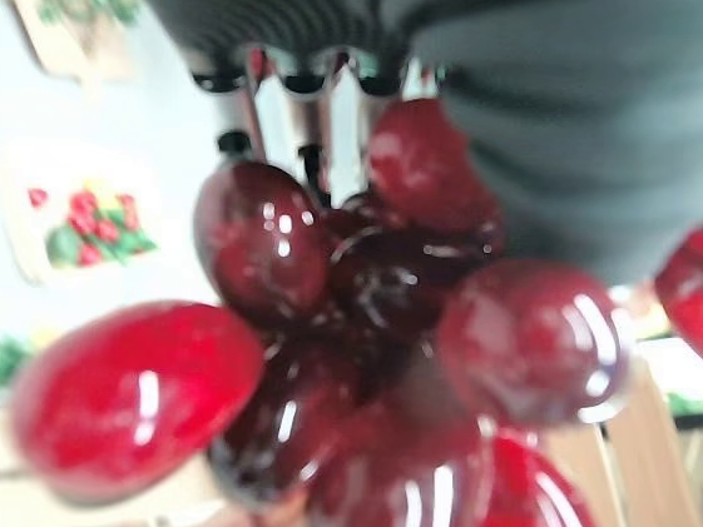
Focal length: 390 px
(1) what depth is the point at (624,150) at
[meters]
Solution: I'd estimate 0.052m.
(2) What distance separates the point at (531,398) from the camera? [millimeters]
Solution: Its depth is about 61mm.
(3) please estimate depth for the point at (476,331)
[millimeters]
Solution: 66mm from the camera.
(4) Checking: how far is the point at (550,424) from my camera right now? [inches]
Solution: I'd estimate 2.5in.
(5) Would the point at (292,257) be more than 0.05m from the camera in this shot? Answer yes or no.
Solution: yes
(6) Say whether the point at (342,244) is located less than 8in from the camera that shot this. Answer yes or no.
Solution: yes
